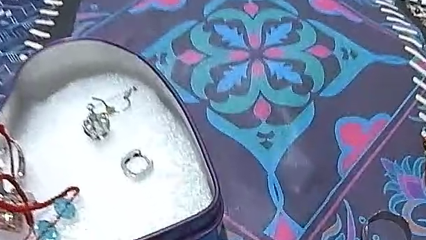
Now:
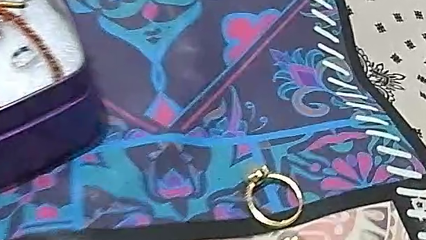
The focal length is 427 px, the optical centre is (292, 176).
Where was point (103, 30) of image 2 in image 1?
[213, 126]
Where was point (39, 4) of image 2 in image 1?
[148, 97]
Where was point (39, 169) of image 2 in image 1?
out of view
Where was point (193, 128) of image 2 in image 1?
out of view
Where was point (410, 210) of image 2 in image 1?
out of view
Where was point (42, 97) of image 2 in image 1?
[173, 231]
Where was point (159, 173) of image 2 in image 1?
out of view
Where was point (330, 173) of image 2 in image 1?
out of view
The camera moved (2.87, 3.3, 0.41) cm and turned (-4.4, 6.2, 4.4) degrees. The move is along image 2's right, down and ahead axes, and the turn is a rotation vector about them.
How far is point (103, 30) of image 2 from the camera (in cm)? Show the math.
In image 1: (213, 126)
Lens distortion: too large to triangulate
Depth ≈ 16.6 cm
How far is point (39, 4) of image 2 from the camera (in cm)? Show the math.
In image 1: (148, 97)
Lens distortion: too large to triangulate
Depth ≈ 13.6 cm
